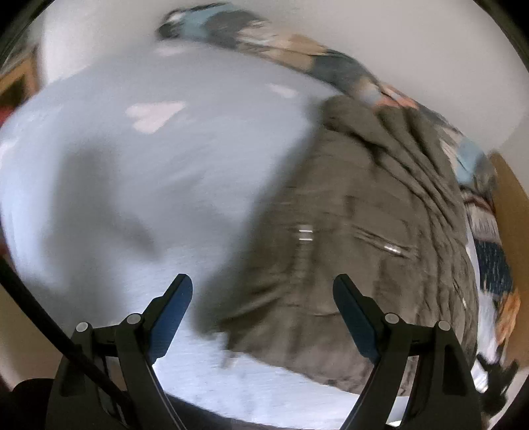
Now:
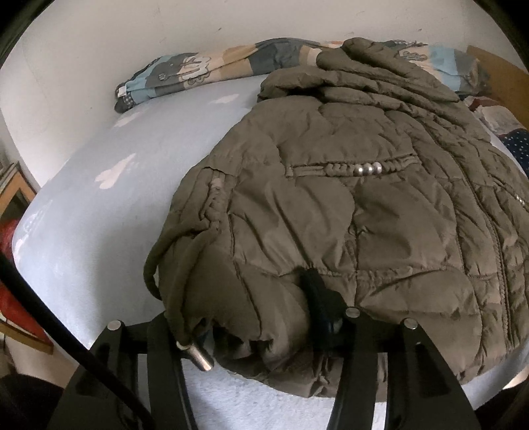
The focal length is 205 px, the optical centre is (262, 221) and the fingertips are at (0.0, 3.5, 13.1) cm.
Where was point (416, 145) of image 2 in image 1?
[420, 239]
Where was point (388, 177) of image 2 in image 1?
[399, 259]
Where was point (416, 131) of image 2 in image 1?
[424, 226]
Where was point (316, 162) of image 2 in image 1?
[367, 230]
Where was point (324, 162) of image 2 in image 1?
[371, 233]
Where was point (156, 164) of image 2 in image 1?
[212, 132]
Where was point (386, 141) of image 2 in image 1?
[406, 229]
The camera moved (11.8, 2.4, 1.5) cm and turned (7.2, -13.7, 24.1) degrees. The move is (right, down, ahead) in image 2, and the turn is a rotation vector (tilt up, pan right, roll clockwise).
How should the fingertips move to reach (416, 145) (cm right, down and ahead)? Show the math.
Match in image 1: (420, 239)
Lens distortion: too large to triangulate
Estimated depth ≈ 16.5 cm
Right of the camera ≈ 16.8 cm
Down from the camera ≈ -8.3 cm
From the fingertips = (right, down, depth) - fingertips = (16.8, -8.3, 16.5) - (0.0, 3.5, 13.1) = (16.8, -11.8, 3.4) cm
Between the fingers? no
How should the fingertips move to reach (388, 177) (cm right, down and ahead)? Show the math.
Match in image 1: (399, 259)
Lens distortion: too large to triangulate
Estimated depth ≈ 14.7 cm
Right of the camera ≈ 10.6 cm
Down from the camera ≈ -3.7 cm
From the fingertips = (right, down, depth) - fingertips = (10.6, -3.7, 14.7) - (0.0, 3.5, 13.1) = (10.6, -7.2, 1.6) cm
Between the fingers? no
